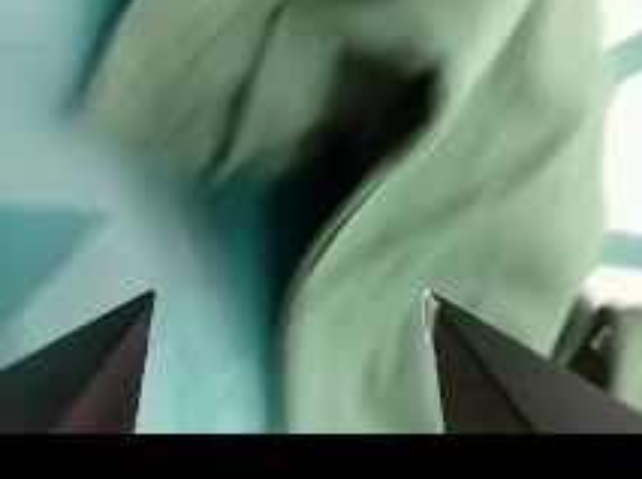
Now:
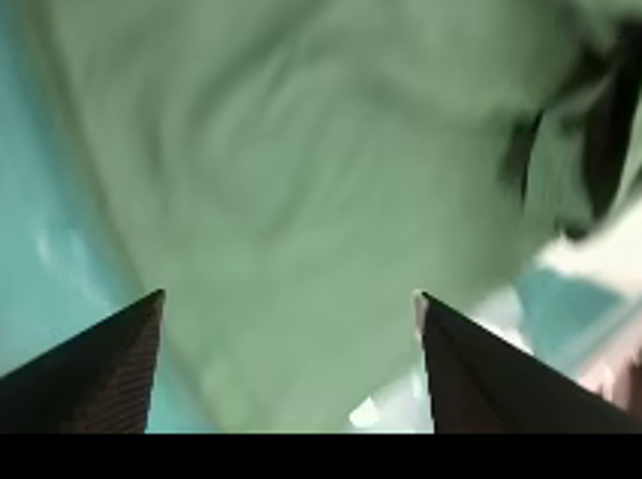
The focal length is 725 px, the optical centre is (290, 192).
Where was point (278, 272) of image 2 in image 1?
out of view
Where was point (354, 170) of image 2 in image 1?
out of view
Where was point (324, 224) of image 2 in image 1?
out of view
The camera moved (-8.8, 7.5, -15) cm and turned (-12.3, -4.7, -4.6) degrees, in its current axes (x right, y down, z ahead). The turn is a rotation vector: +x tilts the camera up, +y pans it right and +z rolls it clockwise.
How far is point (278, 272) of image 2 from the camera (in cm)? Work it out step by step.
In image 1: out of view, so can't triangulate
Estimated depth ≈ 36.9 cm
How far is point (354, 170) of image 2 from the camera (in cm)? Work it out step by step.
In image 1: out of view, so can't triangulate
Estimated depth ≈ 38.0 cm
